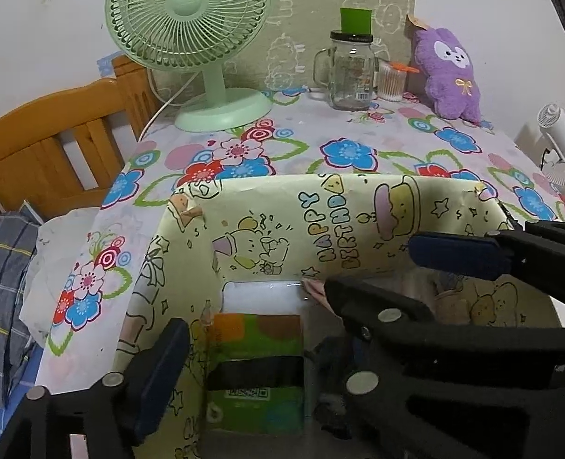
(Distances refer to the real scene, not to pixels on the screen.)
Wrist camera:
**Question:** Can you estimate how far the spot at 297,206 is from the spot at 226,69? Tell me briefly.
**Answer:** Approximately 0.506m.

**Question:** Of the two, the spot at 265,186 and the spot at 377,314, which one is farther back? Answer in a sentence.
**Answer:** The spot at 265,186 is further away.

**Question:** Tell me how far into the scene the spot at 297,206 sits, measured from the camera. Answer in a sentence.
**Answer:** It's roughly 0.163m from the lens.

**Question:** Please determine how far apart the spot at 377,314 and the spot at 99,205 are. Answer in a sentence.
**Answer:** The distance is about 0.810m.

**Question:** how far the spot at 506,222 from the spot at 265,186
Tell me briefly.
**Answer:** About 0.143m.

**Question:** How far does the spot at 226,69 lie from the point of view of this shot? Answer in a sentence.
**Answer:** It's 0.530m away.

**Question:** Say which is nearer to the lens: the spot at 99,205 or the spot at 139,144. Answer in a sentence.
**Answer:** The spot at 139,144 is closer to the camera.

